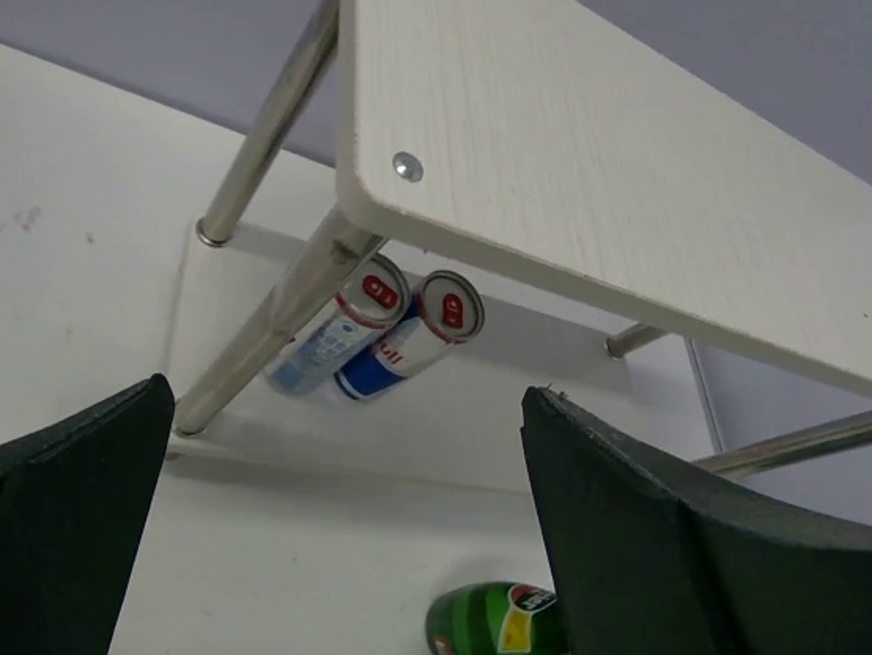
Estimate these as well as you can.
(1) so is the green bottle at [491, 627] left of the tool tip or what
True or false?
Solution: false
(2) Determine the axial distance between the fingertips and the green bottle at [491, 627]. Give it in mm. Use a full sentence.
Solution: The gripper's remaining advance to be level with the green bottle at [491, 627] is 32 millimetres.
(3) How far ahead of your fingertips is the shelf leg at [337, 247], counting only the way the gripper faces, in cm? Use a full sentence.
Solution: Looking down the gripper's axis, the fingertips are behind the shelf leg at [337, 247] by 9.4 centimetres.
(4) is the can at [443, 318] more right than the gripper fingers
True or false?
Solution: true
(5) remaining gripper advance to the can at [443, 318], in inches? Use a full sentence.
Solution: Along the gripper's pointing direction, the can at [443, 318] lies ahead of the fingertips by 7.0 inches.
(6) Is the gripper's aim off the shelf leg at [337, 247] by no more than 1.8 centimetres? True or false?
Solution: false
